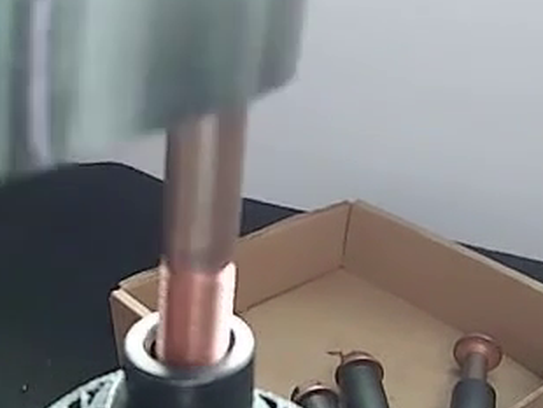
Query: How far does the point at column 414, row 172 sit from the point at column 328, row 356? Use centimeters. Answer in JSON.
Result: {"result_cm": 16.6}
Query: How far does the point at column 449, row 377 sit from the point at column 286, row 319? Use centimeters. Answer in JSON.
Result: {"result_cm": 8.6}
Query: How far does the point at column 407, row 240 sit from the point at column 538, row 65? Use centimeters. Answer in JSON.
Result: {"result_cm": 12.5}
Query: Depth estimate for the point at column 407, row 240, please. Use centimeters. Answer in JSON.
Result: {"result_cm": 41.5}
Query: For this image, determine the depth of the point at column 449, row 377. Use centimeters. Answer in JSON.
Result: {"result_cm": 36.3}
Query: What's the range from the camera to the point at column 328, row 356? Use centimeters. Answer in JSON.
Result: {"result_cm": 37.3}
